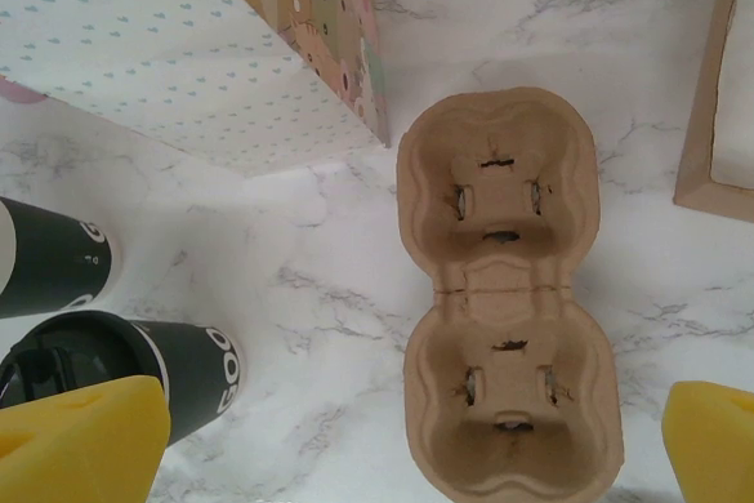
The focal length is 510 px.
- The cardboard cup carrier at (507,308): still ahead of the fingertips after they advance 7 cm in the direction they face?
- yes
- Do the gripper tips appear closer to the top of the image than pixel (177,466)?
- Yes.
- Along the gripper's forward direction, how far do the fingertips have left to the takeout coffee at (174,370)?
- The takeout coffee at (174,370) is 13.4 cm ahead.
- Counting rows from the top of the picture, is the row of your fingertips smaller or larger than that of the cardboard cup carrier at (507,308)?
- The row number is larger for the fingertips.
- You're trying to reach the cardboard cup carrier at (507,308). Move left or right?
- Right, I think.
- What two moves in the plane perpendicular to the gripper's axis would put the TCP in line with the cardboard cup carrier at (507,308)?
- Move the gripper 4.6 cm right and 8.2 cm down.
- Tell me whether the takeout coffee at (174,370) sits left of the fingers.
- yes
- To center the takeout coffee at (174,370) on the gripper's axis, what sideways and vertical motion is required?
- Aligning the claw with the takeout coffee at (174,370) in the gripper frame takes 12.6 cm left and 11.5 cm down.
